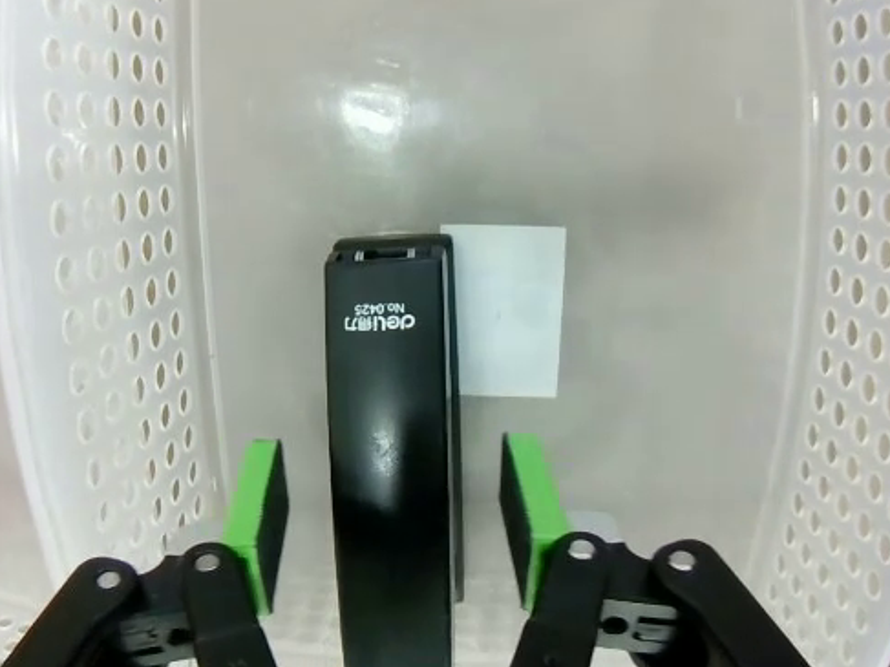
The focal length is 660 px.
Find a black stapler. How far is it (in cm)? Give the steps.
Location: (388, 457)
Edge pixels: (329, 465), (458, 459)
Apparent span = √((458 - 329)² + (465 - 459)²) = 129 px
Real span ≈ 3.0 cm
Distance = focal length · real span / apparent span = 660 · 3.0 / 129 = 15.3 cm
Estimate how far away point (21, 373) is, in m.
0.124
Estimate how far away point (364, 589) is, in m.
0.150
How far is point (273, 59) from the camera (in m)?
0.181
